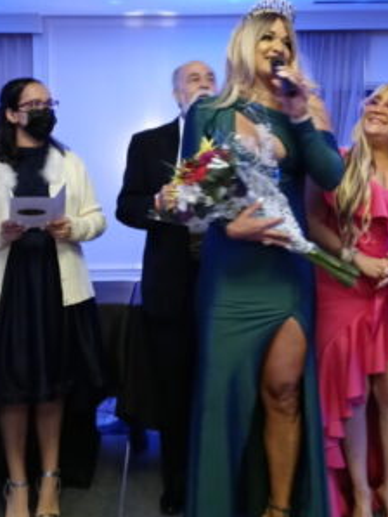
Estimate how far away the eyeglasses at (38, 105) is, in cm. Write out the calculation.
Endpoints: (19, 107), (58, 103)
Physical size ≈ 14.4 cm
Size in the image = √((58 − 19)² + (107 − 103)²) = 39 px
Focal length ≈ 800 px
Depth = focal length × physical size ÷ size in the image = 800 × 14.4 ÷ 39 = 295.4 cm
